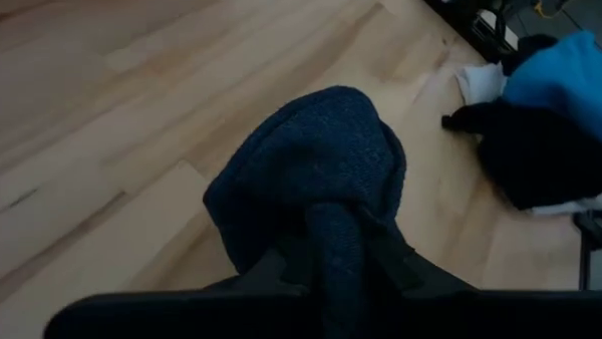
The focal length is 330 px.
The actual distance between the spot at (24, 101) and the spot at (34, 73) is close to three centimetres.
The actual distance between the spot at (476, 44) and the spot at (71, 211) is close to sixty-seven centimetres.
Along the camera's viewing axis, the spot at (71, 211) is twenty-four centimetres out.
